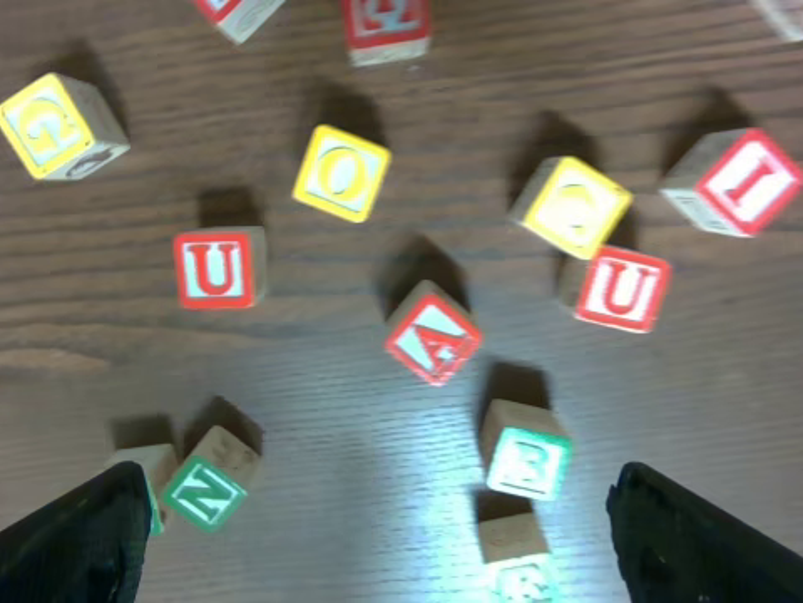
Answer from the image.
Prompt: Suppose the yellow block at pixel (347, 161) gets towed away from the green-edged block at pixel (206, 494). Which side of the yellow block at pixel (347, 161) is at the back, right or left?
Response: left

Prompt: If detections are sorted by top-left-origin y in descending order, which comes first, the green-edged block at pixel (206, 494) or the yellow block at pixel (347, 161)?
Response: the green-edged block

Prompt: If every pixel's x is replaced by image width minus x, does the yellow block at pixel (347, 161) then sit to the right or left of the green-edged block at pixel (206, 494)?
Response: left

